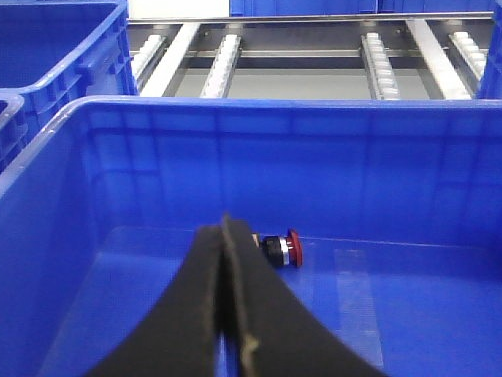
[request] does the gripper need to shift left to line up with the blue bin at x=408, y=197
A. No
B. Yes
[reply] A. No
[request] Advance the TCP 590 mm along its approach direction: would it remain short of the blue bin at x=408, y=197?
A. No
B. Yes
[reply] A. No
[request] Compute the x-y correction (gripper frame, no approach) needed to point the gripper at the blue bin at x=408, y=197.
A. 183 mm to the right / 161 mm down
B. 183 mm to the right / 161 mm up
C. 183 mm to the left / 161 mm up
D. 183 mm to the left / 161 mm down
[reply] A. 183 mm to the right / 161 mm down
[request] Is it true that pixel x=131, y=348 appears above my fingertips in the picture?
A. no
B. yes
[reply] A. no
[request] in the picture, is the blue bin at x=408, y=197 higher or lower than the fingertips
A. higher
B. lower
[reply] A. higher
